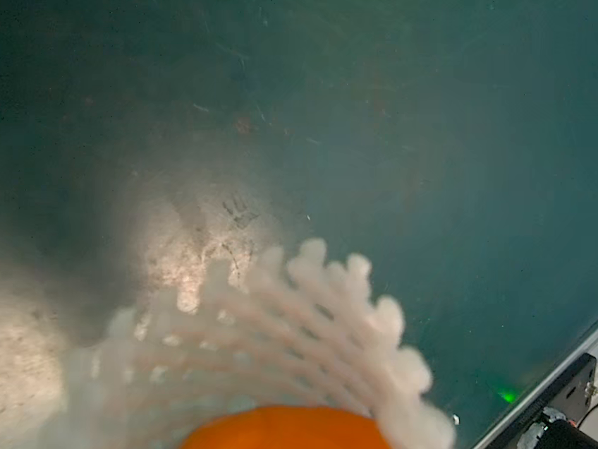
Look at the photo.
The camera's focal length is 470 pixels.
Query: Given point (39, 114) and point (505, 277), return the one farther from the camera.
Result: point (505, 277)
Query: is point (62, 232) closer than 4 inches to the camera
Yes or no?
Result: no
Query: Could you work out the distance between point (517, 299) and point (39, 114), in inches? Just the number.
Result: 12.8
